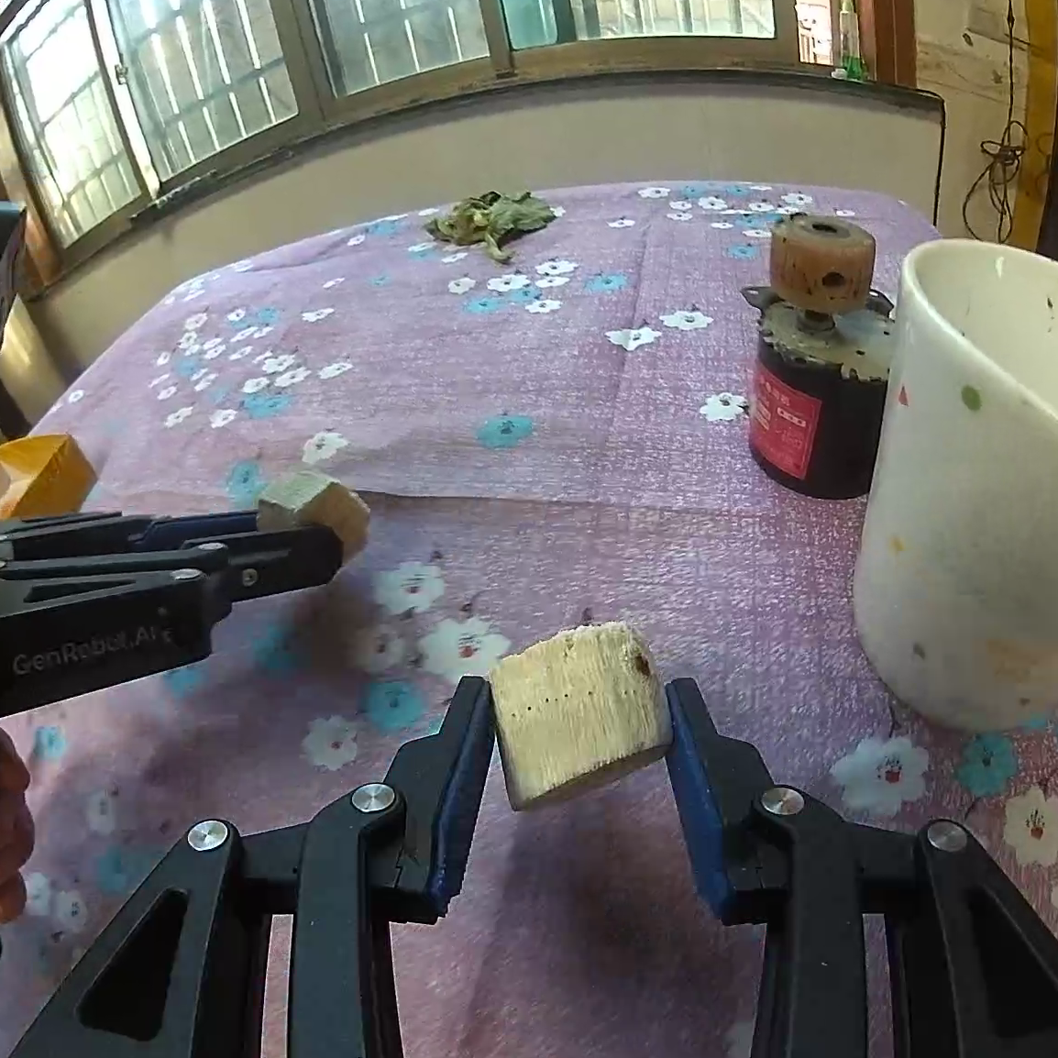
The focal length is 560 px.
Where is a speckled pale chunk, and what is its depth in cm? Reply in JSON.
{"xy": [578, 702], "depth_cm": 10.2}
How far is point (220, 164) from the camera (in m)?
1.056
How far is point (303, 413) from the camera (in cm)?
27.7
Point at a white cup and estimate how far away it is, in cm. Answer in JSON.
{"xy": [1021, 561], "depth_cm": 7.7}
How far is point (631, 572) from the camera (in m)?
0.180
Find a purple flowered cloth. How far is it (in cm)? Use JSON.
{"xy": [537, 429], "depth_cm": 23.3}
